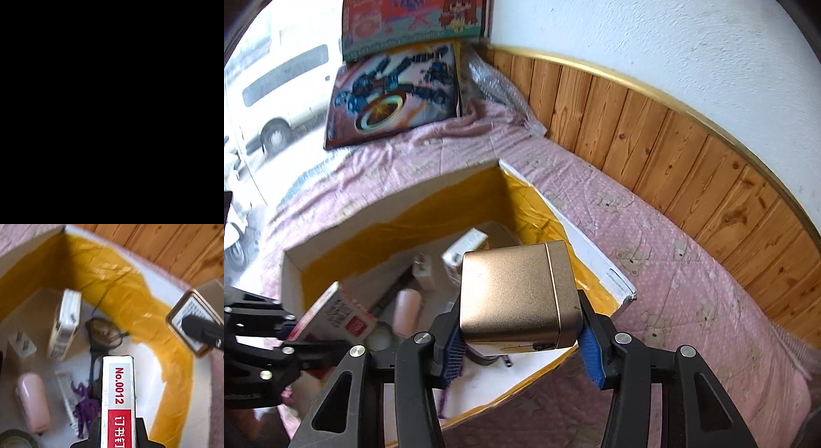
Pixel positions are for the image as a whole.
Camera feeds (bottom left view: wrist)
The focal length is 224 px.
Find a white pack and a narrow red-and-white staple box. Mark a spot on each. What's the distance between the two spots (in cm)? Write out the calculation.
White pack: pixel (65, 322), depth ≈ 21.9 cm
Narrow red-and-white staple box: pixel (117, 427), depth ≈ 9.1 cm
Gap in the image plane ≈ 8.7 cm
Depth gap = 21.9 - 9.1 = 12.8 cm
Straight-line distance = √(gap in the image plane² + depth gap²) = √(8.7² + 12.8²) = 15.5 cm
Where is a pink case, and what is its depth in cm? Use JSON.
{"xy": [33, 404], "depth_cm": 20.1}
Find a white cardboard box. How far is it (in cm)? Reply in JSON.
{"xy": [198, 394], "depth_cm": 20.5}
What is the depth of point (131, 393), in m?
0.10
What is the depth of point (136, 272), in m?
0.27
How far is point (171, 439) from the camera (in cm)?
20.6
